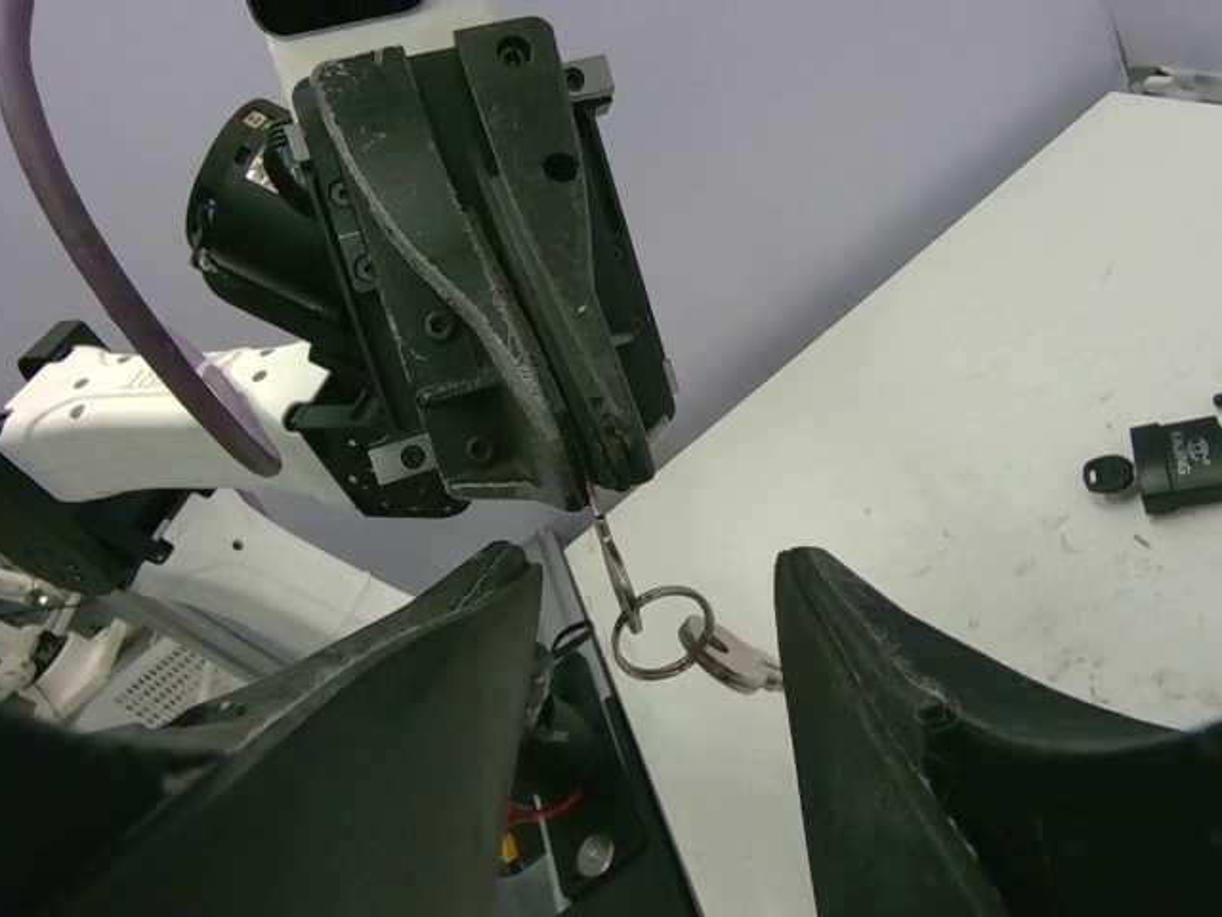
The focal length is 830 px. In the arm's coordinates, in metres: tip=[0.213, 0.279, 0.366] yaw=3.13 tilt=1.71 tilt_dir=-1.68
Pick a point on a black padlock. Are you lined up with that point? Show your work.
Black padlock: at (1184, 476)
Spot straight below the gripper: (653, 558)
Error right in the picture ~ 0.136 m
Error up in the picture ~ 0.254 m
Picture right, in the arm's axes = (cos(yaw), sin(yaw)) = (cos(3.13), sin(3.13)) = (-1.000, 0.012)
Picture up, in the arm's axes = (-sin(yaw), cos(yaw)) = (-0.012, -1.000)
Move = error right * picture right + error up * picture up = 0.136 * (-1.000, 0.012) + 0.254 * (-0.012, -1.000) = (-0.139, -0.252) m
Target = tip + move = (0.213, 0.279) + (-0.139, -0.252) = (0.074, 0.027) m
Distance to move = sqrt((-0.139)**2 + (-0.252)**2) = 0.288 m
Lined up (within 0.02 m)? 0.288 >= 0.02, so no
